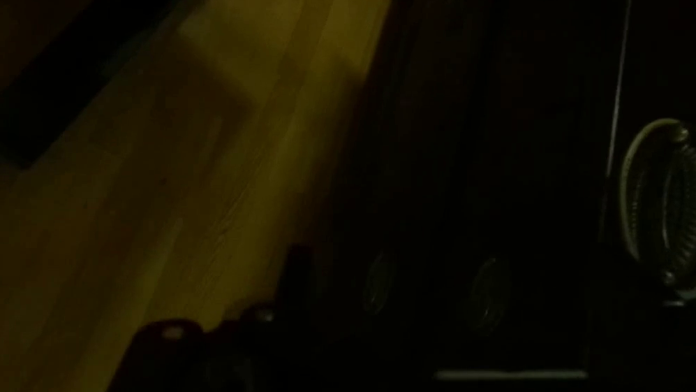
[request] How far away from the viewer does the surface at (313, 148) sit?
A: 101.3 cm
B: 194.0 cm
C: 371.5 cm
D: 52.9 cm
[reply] A
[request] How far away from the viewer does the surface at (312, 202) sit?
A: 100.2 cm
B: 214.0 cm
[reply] A
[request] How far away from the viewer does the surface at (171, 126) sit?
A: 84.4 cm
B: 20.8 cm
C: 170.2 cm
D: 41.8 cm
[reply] A
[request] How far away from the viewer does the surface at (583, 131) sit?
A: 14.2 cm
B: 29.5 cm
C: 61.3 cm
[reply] C
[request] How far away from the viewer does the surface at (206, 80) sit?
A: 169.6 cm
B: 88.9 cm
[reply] B
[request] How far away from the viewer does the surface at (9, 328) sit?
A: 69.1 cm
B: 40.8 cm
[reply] A
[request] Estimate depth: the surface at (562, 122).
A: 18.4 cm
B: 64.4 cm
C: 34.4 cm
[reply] B
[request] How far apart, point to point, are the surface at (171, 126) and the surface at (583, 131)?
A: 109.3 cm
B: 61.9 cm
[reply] B
